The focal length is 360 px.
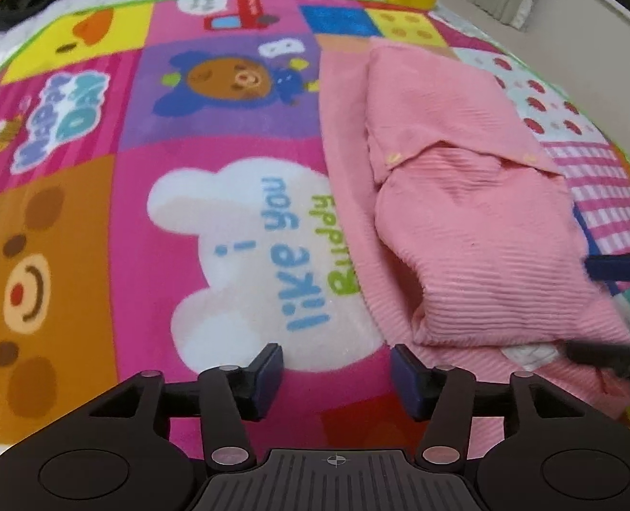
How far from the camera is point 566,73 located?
42.92 inches

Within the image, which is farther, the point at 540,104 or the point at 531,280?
the point at 540,104

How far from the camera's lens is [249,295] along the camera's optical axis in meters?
0.193

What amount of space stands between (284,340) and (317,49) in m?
0.328

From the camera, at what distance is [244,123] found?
0.268 meters

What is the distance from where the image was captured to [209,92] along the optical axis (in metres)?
0.286

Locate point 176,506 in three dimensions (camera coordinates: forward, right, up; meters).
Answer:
(0.044, -0.023, -0.040)

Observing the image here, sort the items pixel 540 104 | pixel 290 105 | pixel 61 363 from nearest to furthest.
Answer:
pixel 61 363 < pixel 290 105 < pixel 540 104

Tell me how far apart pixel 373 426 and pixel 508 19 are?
1766 millimetres

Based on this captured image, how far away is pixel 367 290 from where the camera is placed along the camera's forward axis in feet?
0.664

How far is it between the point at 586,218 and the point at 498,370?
232 mm

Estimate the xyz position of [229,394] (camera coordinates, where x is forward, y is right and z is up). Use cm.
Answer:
(8.8, -2.3, -3.7)

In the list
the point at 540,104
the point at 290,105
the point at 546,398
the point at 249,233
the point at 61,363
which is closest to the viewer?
the point at 546,398

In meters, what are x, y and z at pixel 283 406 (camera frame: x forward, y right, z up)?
(0.164, -0.016, -0.074)

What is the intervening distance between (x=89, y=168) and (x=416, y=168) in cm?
23.4

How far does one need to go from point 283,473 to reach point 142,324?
0.148 m

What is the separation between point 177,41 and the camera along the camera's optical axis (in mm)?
333

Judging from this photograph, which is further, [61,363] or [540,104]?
[540,104]

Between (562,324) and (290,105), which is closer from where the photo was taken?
(562,324)

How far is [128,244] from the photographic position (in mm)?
197

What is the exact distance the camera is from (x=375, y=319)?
0.193 metres

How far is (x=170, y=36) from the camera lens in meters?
0.340

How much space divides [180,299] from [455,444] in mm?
162
